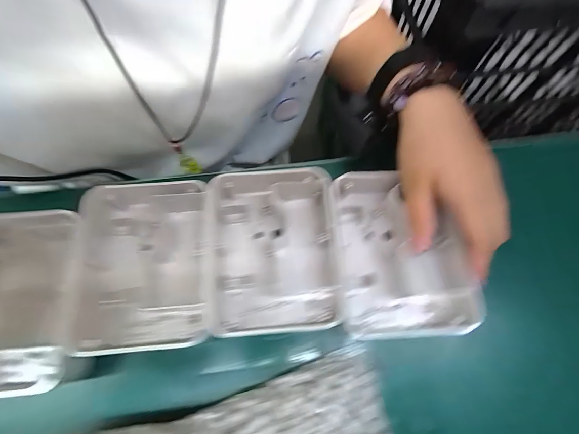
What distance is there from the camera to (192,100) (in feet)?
0.69

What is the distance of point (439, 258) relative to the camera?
0.812 feet

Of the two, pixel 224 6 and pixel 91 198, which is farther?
pixel 91 198

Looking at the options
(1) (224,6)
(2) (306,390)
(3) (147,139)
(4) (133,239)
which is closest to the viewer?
(1) (224,6)

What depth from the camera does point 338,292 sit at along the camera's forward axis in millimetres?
242

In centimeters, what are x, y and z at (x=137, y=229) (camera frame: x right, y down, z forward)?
(-13.3, 1.1, 26.8)

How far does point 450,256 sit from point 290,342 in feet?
0.50

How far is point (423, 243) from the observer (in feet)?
0.74

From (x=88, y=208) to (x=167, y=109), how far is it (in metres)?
0.10

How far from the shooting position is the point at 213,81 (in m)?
0.21

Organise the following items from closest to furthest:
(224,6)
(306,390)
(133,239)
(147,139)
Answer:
(224,6), (306,390), (147,139), (133,239)

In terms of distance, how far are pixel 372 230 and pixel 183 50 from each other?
199 mm

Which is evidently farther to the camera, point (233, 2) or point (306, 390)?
point (306, 390)

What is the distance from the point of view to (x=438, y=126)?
0.726 ft

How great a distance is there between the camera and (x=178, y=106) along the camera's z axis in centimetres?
21.3

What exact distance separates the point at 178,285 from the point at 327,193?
14.4cm

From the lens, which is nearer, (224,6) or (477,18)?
(224,6)

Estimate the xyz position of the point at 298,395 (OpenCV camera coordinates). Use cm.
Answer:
(0.6, 11.9, 20.4)

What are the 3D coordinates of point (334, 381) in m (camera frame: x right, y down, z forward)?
(0.031, 0.114, 0.213)

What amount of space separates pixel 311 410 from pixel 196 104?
0.711 ft

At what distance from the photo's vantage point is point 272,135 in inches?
13.76

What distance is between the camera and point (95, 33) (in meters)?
0.16

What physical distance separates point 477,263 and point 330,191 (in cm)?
11.8
